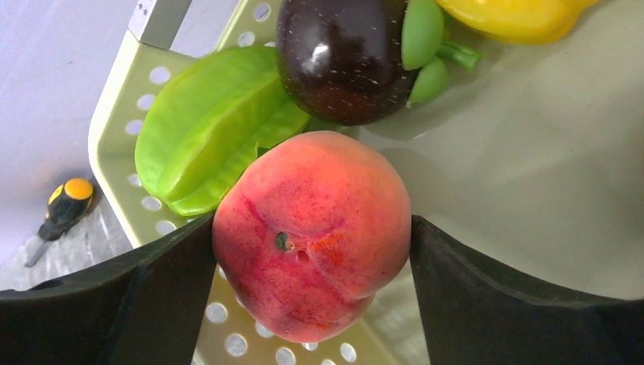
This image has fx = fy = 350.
Query: Distance between the plum at (342, 49) and the starfruit at (212, 130) please
Result: 6.2 cm
Query: pixel (342, 275) vs the basket at (119, 122), which is further away
Result: The basket at (119, 122)
Query: Would pixel (109, 31) be farther from the viewpoint than the starfruit at (212, 130)? Return a boolean.
Result: True
Query: Tell me the distance between the camera and the plum at (342, 49).
Result: 12.0 cm
Query: What's the distance from my viewpoint to pixel (351, 31)?
Result: 11.8 cm
Query: distance from camera to pixel (65, 260)?
Result: 37.1 cm
